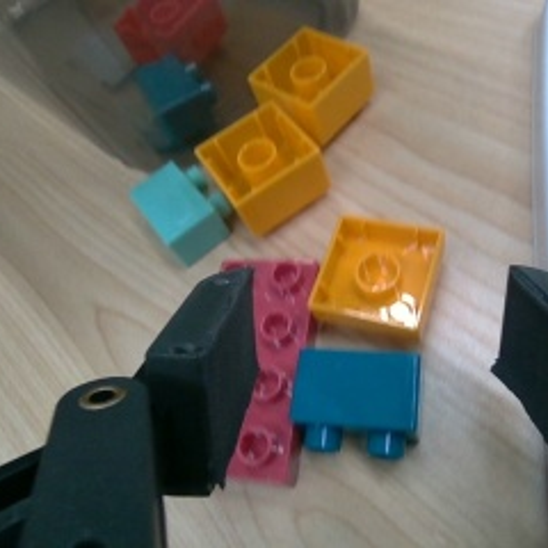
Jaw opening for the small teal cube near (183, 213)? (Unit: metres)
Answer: 0.019 metres
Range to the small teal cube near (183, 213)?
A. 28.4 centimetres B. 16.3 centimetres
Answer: B
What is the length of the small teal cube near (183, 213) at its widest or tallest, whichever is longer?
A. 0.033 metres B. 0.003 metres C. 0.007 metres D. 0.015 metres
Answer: A
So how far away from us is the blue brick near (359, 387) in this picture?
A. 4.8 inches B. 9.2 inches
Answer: A
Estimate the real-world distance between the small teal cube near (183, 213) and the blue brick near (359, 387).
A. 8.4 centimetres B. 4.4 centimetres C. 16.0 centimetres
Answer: A
